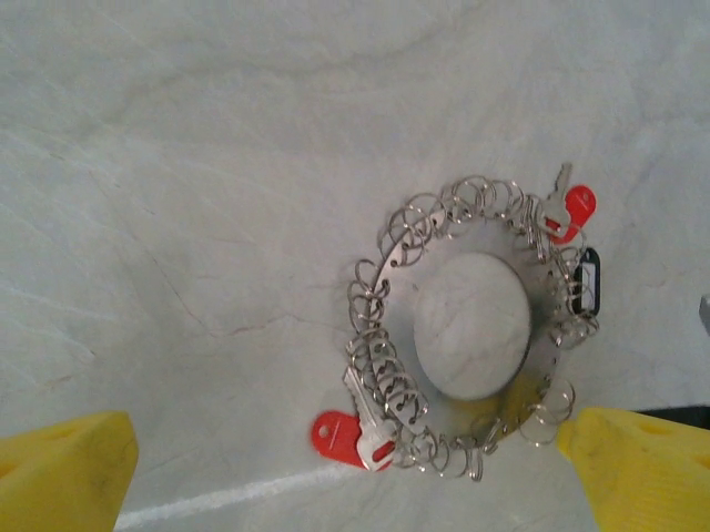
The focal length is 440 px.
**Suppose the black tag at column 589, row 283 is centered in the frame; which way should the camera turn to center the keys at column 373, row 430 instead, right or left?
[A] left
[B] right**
[A]

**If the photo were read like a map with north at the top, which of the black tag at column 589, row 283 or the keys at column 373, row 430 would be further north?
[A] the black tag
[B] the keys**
[A]

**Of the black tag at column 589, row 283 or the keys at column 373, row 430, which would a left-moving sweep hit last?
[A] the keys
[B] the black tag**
[A]

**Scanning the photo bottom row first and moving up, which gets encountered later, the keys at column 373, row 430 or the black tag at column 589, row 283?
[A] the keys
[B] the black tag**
[B]

